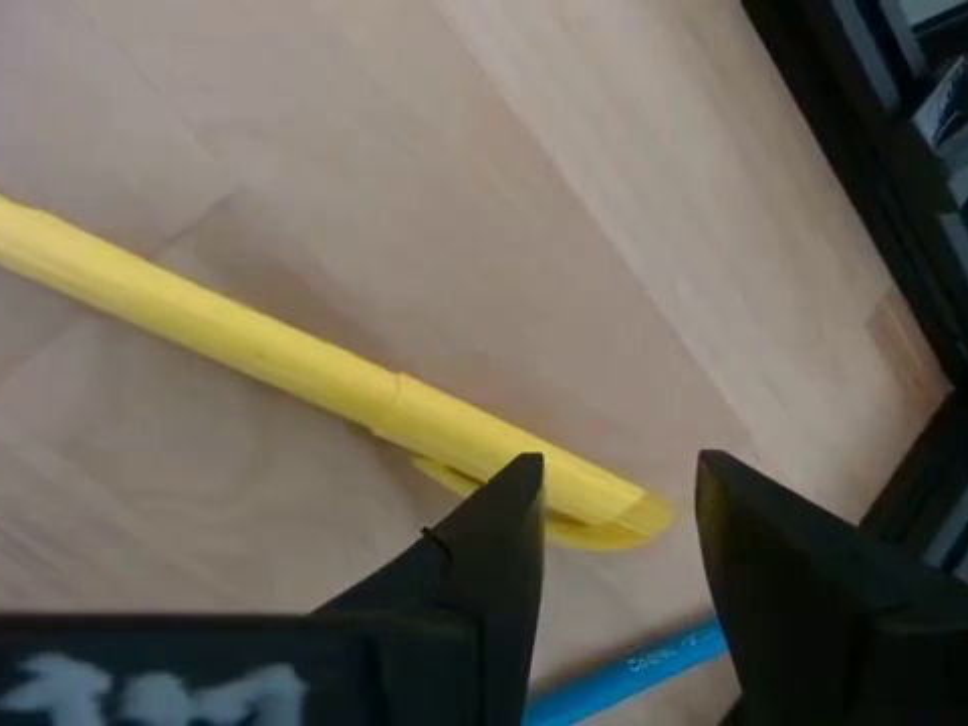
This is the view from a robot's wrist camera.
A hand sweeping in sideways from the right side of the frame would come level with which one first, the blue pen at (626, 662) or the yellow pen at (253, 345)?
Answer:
the blue pen
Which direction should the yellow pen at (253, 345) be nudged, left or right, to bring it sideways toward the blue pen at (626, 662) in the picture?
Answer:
right
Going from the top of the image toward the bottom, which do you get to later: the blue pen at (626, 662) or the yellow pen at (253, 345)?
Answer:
the blue pen
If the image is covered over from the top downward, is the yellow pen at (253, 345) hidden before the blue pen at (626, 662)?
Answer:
yes
